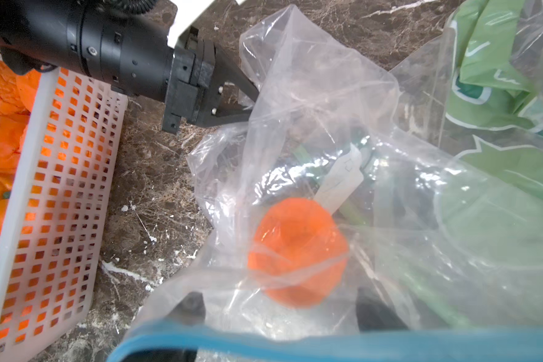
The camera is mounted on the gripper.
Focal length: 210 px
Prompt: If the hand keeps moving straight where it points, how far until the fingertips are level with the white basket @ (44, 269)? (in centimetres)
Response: 7.1

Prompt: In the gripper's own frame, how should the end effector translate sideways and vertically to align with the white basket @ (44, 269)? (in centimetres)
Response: left: 21.8; down: 6.2

